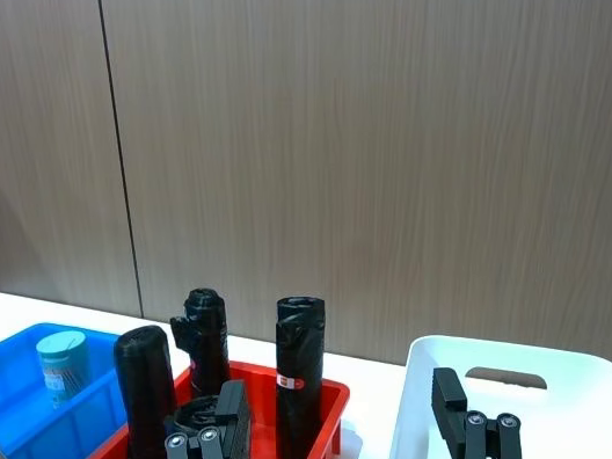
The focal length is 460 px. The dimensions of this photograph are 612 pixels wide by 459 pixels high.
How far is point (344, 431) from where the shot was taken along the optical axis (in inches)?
19.50

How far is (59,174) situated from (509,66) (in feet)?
2.16

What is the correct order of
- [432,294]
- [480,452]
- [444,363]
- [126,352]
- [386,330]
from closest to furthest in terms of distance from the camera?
[480,452], [126,352], [444,363], [432,294], [386,330]

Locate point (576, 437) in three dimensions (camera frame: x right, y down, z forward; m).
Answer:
(0.268, 0.206, 0.428)

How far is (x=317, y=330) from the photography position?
41.9cm

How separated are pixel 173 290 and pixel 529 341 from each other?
1.690 feet

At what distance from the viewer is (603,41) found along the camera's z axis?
436mm

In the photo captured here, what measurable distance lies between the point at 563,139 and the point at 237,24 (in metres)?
0.40

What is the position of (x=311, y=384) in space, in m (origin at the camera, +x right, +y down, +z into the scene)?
(0.005, 0.146, 0.425)

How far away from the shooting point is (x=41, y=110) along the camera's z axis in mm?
708

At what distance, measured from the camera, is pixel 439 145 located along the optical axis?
0.52 meters

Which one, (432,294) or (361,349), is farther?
(361,349)

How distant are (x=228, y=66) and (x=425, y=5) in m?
0.25

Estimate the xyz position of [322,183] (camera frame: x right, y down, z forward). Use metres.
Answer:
(0.022, -0.058, 0.586)

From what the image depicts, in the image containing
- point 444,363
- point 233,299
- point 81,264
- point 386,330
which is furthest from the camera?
point 81,264

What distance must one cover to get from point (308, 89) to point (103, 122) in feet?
1.05

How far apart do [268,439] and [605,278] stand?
1.358 ft

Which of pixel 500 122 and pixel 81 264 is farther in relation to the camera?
pixel 81 264

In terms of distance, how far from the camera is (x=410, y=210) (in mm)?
554

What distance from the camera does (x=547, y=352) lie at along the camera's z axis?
1.400 ft

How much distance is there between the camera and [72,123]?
697 mm

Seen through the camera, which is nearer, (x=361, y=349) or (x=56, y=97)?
(x=361, y=349)

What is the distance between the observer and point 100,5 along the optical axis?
0.62m
